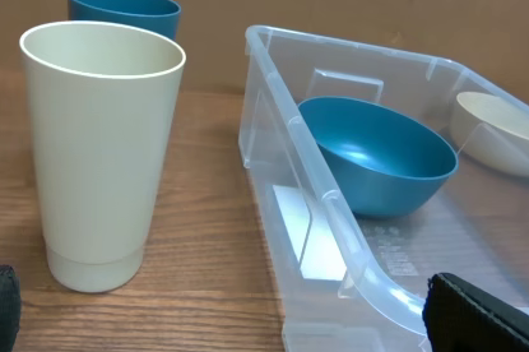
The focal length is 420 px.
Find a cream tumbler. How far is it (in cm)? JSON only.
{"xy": [78, 82], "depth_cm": 19.7}
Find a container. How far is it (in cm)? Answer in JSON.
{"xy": [525, 234], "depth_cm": 37.8}
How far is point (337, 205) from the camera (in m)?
0.20
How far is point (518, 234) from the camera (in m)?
0.39
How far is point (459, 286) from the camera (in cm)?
8.4
